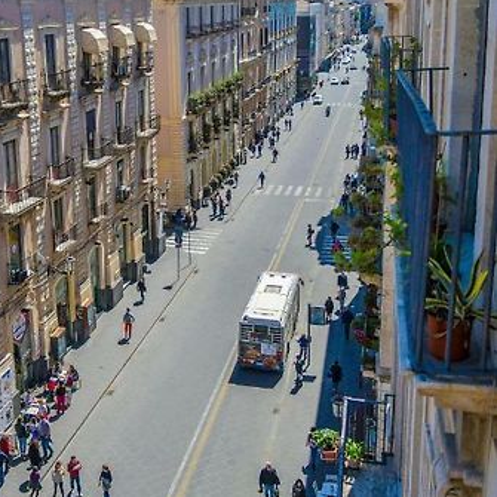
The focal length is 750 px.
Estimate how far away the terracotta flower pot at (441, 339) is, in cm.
496.5
